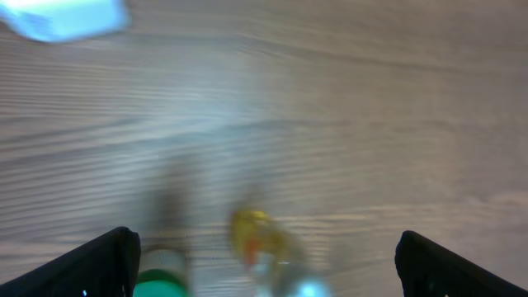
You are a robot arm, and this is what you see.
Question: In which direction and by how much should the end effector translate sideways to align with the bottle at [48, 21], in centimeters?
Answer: left by 19.5

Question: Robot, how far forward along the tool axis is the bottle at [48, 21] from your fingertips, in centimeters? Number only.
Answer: 19.4

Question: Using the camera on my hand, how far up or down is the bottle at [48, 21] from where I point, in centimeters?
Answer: up by 7.1

